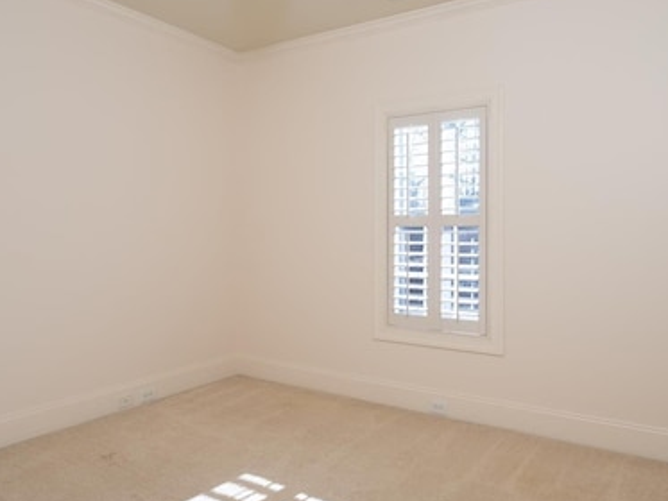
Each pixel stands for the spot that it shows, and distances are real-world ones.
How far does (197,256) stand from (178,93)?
132 centimetres

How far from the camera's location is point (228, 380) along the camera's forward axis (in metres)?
4.70

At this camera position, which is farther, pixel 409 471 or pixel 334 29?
pixel 334 29

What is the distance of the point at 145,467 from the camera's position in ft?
9.94

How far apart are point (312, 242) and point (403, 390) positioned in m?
1.37

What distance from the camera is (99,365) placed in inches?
152

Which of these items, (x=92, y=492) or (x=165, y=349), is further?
(x=165, y=349)

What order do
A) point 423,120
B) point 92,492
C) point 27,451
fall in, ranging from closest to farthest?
point 92,492 < point 27,451 < point 423,120

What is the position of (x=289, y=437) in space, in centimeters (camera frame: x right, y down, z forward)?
(-27, 115, 343)

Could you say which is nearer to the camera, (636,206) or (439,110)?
(636,206)

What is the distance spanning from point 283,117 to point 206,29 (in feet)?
2.94

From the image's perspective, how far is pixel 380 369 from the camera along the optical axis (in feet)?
13.4

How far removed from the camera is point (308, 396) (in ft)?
13.9

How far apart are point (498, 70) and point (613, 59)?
2.24 feet

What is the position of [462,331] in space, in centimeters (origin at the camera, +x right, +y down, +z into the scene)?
(88, 55, 371)

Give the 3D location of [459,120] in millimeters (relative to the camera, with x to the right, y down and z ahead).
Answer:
(860, -890, 3679)

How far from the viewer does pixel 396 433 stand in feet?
11.4

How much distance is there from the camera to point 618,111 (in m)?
3.11

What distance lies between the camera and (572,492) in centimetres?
267

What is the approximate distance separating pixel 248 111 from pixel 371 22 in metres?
1.40

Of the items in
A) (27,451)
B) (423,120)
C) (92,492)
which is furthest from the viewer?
(423,120)

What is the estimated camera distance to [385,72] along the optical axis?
3998mm

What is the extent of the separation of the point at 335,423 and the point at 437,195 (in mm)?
1687
